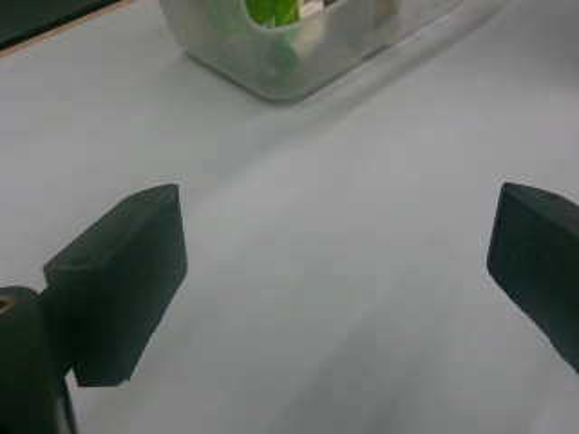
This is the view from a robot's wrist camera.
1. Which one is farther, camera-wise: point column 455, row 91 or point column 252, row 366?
That's point column 455, row 91.
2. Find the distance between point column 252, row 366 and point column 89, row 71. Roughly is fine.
About 269 mm apart.
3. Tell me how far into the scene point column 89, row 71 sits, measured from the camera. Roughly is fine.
The depth is 304 mm.
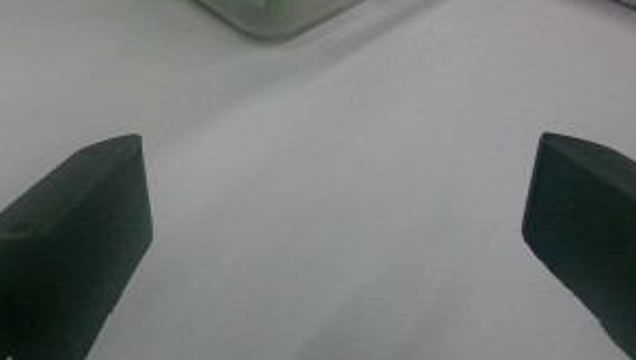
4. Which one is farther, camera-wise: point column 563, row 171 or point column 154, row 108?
That's point column 154, row 108.
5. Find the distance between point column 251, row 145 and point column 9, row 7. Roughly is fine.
About 189 mm apart.
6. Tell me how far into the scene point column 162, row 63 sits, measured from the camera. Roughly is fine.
The depth is 233 mm.
